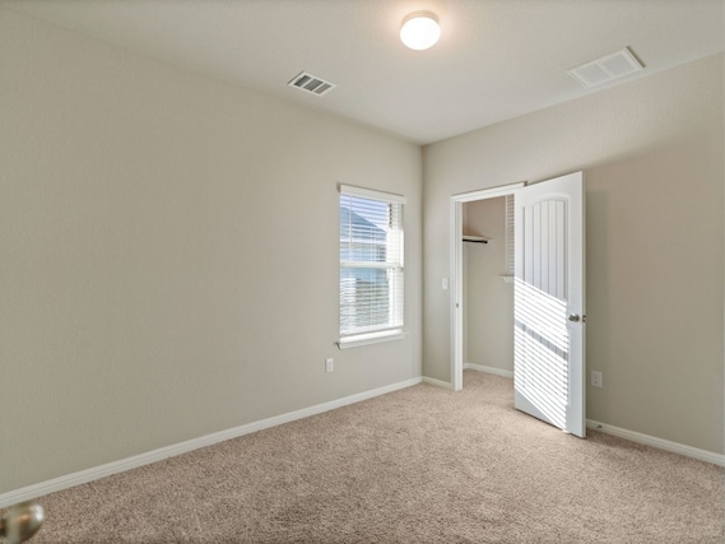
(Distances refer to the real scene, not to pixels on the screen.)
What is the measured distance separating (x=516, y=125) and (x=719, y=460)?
9.90 ft

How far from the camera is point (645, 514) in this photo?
78.0 inches

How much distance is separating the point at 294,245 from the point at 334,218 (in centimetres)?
50

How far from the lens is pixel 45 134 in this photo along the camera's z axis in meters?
2.29

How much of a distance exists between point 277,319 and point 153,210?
1236 millimetres

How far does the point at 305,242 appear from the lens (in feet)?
11.4

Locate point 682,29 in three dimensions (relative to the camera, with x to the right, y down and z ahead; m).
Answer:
(1.93, -1.46, 2.27)

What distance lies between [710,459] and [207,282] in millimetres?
3706

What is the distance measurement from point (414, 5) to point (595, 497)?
2.92 metres

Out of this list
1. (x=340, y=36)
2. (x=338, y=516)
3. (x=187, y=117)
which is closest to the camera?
(x=338, y=516)

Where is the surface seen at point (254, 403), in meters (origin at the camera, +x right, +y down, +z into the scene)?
(-0.87, 1.06, 3.14)

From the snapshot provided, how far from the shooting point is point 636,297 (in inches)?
113

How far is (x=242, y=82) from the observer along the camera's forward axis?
3.02 m

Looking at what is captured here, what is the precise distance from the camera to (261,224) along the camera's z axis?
319 centimetres

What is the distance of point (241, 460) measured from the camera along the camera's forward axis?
2.65 m

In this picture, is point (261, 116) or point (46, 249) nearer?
point (46, 249)

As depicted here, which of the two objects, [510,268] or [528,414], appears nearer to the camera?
[528,414]

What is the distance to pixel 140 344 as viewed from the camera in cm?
263

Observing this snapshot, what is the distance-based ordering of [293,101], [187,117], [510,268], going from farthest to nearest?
[510,268] > [293,101] > [187,117]

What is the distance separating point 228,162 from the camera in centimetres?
302

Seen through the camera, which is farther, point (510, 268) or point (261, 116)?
point (510, 268)

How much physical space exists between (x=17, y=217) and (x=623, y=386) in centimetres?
420

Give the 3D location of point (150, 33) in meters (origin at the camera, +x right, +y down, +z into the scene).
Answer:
(-1.30, -1.47, 2.42)
